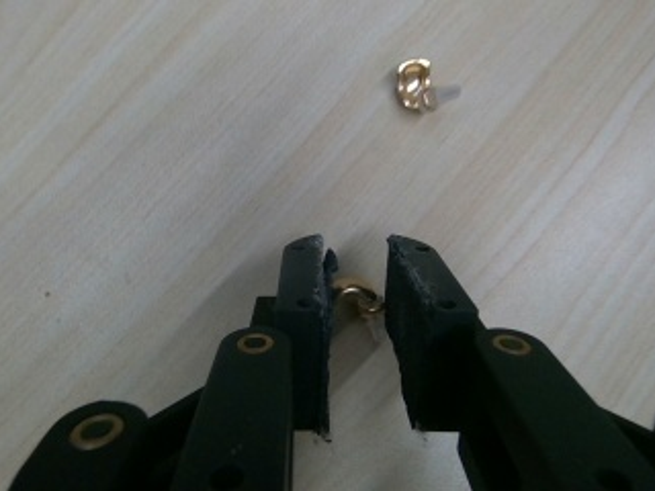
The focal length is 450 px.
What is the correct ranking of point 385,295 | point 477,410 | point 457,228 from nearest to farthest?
point 477,410 < point 385,295 < point 457,228

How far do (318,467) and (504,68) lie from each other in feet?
0.39

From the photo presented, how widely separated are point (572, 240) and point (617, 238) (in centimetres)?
1.3

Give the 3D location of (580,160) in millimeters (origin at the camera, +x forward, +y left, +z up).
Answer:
(124, -70, 24)

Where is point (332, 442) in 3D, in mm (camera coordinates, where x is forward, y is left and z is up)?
(113, -1, -50)

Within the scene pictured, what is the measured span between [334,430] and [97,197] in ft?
0.29

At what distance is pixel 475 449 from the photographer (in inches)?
2.79

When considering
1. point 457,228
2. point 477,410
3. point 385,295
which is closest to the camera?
point 477,410

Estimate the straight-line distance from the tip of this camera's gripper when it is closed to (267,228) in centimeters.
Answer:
2.7

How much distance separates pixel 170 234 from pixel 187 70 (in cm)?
4.6

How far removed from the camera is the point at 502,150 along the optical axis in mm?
124

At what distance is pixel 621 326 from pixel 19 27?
185mm

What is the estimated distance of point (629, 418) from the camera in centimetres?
11.7

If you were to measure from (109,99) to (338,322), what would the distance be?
0.288 ft

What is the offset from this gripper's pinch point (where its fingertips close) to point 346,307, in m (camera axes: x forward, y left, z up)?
(-0.013, 0.003, -0.006)

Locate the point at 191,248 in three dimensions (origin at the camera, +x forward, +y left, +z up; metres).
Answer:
(0.117, 0.036, -0.001)

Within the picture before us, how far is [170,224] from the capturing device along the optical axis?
0.386 feet

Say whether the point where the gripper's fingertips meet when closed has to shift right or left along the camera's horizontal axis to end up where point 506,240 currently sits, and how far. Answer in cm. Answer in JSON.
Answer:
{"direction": "right", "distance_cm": 4.1}

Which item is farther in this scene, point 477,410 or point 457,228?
point 457,228

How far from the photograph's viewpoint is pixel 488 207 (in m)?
0.12

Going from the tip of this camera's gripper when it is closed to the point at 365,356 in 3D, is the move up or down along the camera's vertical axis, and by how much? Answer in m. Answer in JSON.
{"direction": "down", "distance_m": 0.021}

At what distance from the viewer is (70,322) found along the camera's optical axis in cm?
11.4

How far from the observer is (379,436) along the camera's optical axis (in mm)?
114

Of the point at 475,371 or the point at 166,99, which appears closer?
the point at 475,371

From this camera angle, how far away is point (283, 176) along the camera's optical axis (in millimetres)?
120

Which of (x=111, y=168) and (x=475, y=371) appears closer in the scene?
(x=475, y=371)

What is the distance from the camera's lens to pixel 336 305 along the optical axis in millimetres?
99
